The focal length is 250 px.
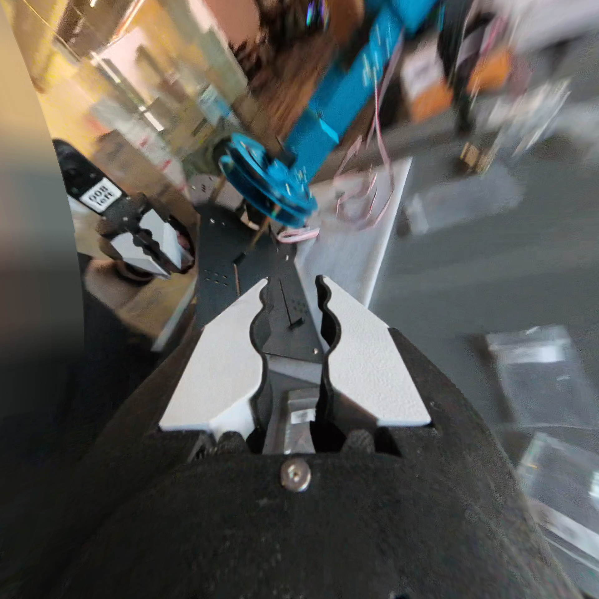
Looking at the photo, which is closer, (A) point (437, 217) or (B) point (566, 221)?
(B) point (566, 221)

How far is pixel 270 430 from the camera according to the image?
0.24 metres

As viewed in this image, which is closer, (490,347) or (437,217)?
(490,347)

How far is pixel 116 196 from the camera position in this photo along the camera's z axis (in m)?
0.32

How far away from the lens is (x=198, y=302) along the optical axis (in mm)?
186

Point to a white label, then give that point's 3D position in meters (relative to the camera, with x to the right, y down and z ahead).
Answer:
(102, 196), at (-0.243, -0.127, 0.309)

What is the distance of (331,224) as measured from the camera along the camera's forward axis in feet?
1.15

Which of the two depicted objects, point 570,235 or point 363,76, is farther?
point 363,76

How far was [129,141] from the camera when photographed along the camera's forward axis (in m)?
2.22

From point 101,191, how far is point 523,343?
1.477 feet

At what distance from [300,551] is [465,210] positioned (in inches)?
12.11

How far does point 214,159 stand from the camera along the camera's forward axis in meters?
1.57

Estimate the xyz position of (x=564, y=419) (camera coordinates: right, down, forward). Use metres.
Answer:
(0.159, 0.072, 0.151)

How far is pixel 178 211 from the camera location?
8.269 ft

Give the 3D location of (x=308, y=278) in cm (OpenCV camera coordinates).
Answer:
(1.1, -2.7, 32.0)

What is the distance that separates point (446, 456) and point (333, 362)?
36 mm

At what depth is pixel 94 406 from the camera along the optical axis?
335 mm

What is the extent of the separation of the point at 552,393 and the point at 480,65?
0.30 m
